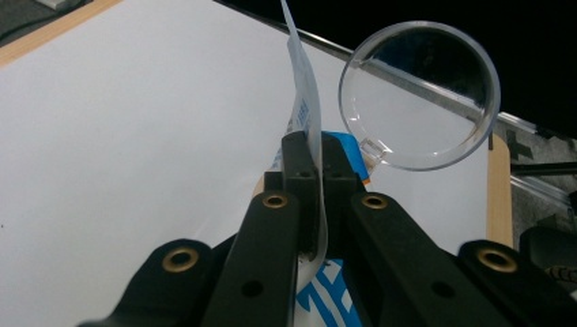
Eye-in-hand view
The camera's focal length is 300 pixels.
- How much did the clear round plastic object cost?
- I can't tell from the photo
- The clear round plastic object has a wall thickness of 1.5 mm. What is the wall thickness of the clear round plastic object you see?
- Its wall thickness is 1.5 mm.
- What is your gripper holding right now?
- A white and blue packet
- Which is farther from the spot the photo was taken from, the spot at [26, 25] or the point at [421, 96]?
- The spot at [26, 25]
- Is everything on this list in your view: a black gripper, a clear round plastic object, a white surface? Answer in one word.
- Yes
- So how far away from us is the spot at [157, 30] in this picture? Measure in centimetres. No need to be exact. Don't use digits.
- Thirty-six centimetres
